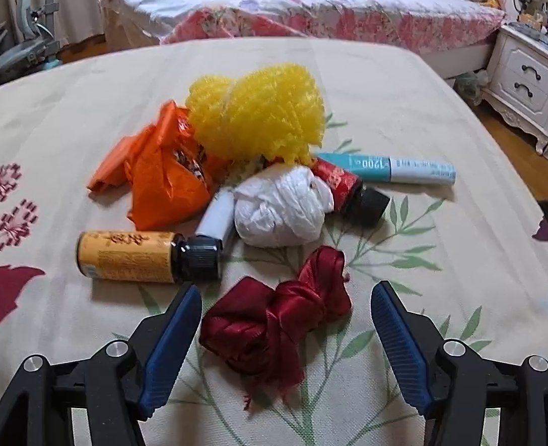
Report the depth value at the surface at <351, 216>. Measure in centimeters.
I'd estimate 15.8cm.

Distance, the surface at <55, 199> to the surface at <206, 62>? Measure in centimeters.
Looks like 21.1cm.

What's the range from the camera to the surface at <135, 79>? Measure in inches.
Approximately 10.9in.

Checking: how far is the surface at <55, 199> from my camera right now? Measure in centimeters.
Looks like 17.5cm.

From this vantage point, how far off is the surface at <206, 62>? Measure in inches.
Somewhere near 11.6in.

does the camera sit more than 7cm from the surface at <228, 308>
Yep.

